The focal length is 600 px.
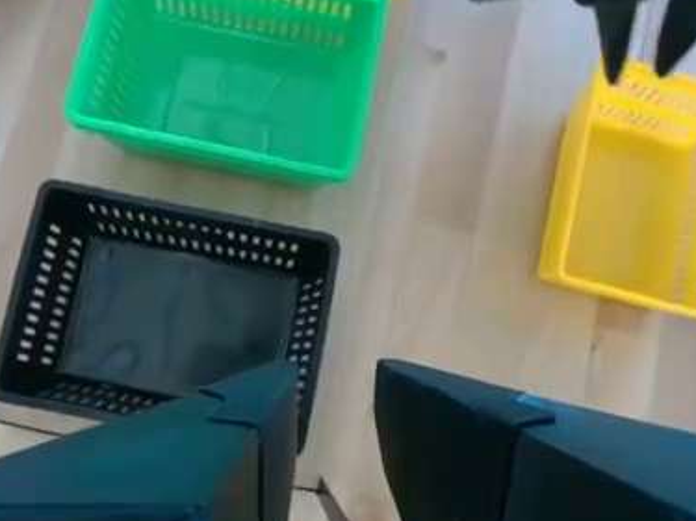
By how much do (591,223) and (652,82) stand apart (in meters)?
0.103

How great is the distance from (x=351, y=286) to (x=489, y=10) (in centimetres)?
25.7

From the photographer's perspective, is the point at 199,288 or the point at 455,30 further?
the point at 455,30

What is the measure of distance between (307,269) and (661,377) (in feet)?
0.968

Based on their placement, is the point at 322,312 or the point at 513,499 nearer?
the point at 513,499

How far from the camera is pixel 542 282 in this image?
474 millimetres

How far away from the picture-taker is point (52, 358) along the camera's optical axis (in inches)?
12.98

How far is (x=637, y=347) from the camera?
1.552 ft

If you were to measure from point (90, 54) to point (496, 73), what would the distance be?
0.314m

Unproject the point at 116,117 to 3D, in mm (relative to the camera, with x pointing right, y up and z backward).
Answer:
(-148, 91, -372)

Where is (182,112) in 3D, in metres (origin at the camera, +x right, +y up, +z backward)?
(-0.113, 0.101, -0.404)

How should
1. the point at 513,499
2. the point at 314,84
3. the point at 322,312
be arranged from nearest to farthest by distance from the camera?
the point at 513,499 → the point at 322,312 → the point at 314,84

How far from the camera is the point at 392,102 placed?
0.476 meters

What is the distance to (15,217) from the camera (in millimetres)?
393

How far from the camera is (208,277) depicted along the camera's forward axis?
1.223ft

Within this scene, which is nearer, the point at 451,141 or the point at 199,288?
the point at 199,288

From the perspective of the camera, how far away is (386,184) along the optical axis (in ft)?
1.521

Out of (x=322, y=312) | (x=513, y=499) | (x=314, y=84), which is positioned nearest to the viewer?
(x=513, y=499)

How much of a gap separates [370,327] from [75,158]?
9.56 inches

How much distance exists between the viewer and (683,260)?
1.486 ft

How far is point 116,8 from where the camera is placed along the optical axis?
1.156 feet

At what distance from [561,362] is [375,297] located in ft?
0.487

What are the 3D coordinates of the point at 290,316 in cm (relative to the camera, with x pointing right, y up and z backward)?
(-3.7, -3.5, -37.7)
